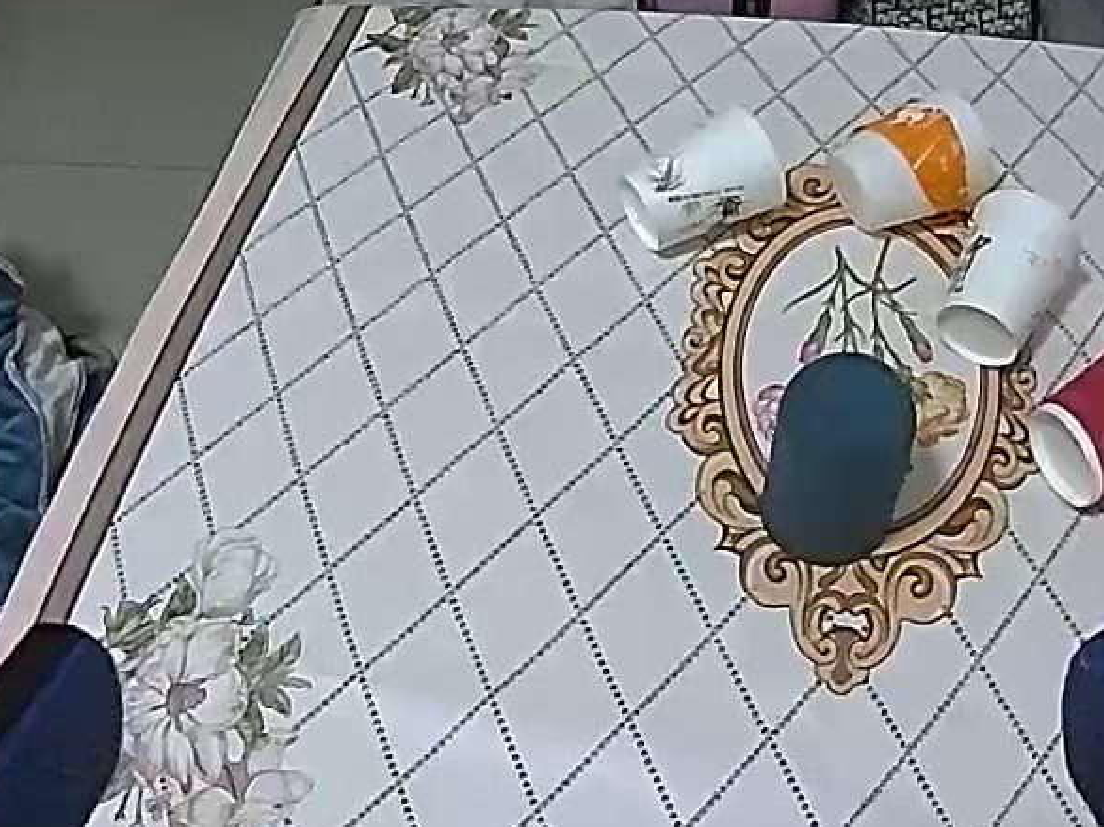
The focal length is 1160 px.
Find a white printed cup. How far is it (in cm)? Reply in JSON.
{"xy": [703, 179], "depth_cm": 69.8}
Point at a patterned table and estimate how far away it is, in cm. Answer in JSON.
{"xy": [430, 449], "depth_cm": 63.9}
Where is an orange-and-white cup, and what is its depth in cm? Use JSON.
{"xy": [910, 161], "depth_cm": 69.1}
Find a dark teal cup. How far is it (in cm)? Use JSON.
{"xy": [839, 458], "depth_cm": 51.5}
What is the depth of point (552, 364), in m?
0.677
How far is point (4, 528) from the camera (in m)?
1.031
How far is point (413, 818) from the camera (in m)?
0.498
